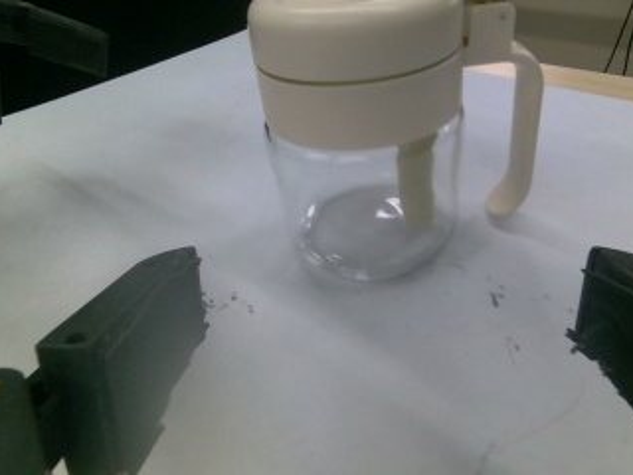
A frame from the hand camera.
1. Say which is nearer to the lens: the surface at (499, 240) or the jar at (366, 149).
The jar at (366, 149)
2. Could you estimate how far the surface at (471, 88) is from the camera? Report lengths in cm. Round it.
Roughly 34 cm
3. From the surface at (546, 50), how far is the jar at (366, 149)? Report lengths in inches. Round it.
Roughly 57 in
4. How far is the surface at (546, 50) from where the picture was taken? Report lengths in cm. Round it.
Roughly 128 cm
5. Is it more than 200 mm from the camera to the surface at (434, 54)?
No
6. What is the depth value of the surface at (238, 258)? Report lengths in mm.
Roughly 221 mm
